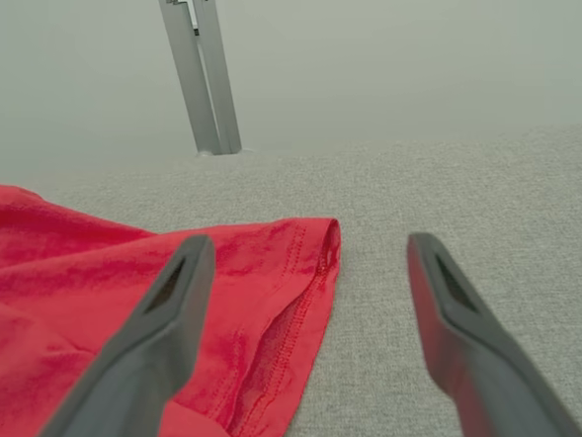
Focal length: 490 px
Which has the larger distance to the camera, the spot at (362, 206) or the spot at (382, 266)?
spot at (362, 206)
Relative to the camera, is the spot at (432, 100) nearer than the spot at (416, 221)? Yes or no?
No
Work out whether the spot at (12, 411) or the spot at (548, 134) is the more distant one.
spot at (548, 134)
I want to know how far the spot at (193, 41) is from the camera. Report lengths in cm. Round it. Number only.
71
Please determine how far apart the spot at (193, 41) and the spot at (548, 134) are. Report lengths in cm. Round it. Number only.
50
Determine the distance from the spot at (12, 411) to the spot at (432, 100). Report lengths in cm. Round it. Number only.
68
Distance, the spot at (362, 206) to the spot at (382, 266)? Report lengths in cm. Round it. Number only.
7
